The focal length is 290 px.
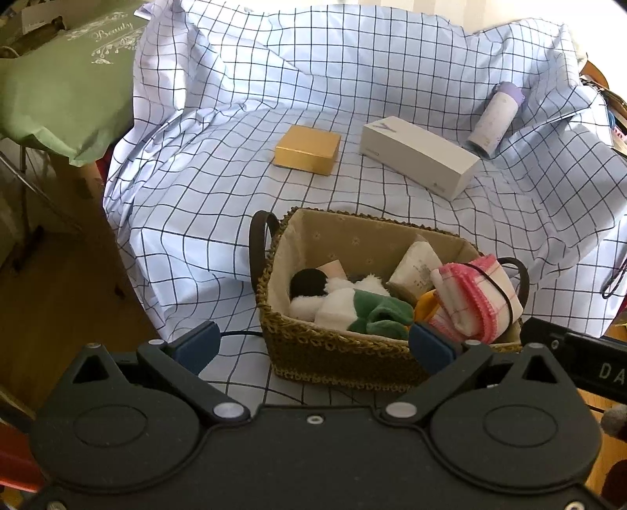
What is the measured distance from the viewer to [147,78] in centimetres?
35.9

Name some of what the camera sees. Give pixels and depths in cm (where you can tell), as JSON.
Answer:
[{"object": "purple cap", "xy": [509, 91], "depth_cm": 44.0}, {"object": "long white box", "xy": [419, 157], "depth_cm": 38.9}, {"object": "black band", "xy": [501, 292]}, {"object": "white packet", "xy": [415, 267], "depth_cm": 30.5}, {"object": "woven basket", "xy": [337, 357], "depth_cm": 19.5}, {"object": "gold box", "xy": [308, 155], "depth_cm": 39.6}]

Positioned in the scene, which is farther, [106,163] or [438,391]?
[106,163]

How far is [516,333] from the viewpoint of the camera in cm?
20.4

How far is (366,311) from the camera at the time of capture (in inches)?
8.45

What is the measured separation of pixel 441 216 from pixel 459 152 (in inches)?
5.33

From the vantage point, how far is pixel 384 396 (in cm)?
22.7

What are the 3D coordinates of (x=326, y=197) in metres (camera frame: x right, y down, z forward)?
(0.012, -0.077, 0.374)

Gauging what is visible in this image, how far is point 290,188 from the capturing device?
38.4 cm

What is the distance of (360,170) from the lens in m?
0.430

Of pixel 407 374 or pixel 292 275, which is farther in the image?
pixel 292 275

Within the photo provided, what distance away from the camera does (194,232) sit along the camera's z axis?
335 millimetres

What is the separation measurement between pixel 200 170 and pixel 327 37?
0.388 metres

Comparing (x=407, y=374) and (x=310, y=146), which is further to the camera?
(x=310, y=146)

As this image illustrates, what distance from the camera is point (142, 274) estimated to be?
0.392 meters

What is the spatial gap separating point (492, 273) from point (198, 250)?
1.042 ft

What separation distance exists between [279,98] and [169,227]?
1.343 ft

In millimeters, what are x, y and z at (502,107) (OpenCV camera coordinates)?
(377, -302, 450)
